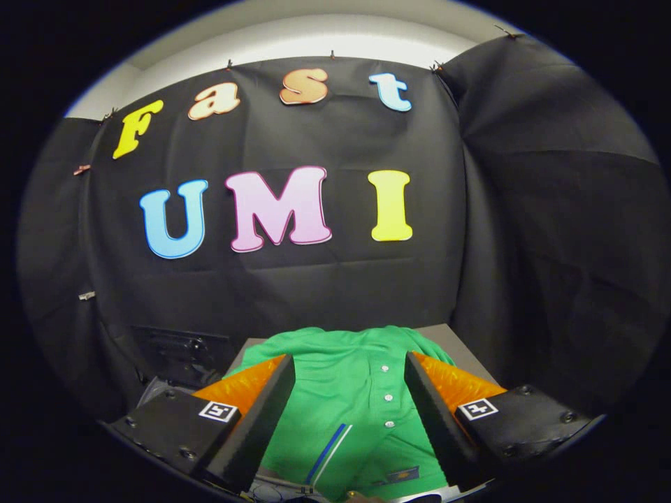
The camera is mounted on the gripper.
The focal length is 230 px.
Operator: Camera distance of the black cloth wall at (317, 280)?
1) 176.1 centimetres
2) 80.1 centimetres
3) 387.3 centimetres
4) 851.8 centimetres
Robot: 2
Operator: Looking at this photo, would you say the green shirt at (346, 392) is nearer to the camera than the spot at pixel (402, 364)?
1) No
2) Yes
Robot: 2
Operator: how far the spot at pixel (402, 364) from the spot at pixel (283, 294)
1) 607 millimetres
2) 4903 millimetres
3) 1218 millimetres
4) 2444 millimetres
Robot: 1
